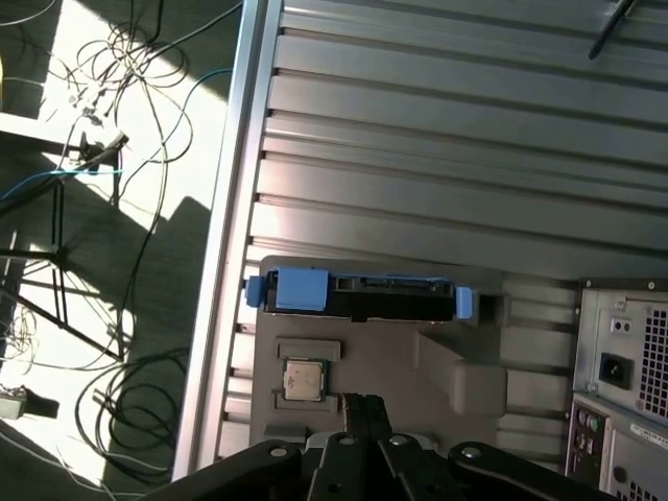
**Question:** Report the depth value at point (413,412).
**Answer:** ~14.4 inches.

**Question:** Checking: how far is the grey fixture @ (470,387) from my camera right now?
**Answer:** ~9.0 inches.

**Question:** Which is closer to the camera if you compare point (215,304) and point (355,430)?
**Answer:** Point (355,430).

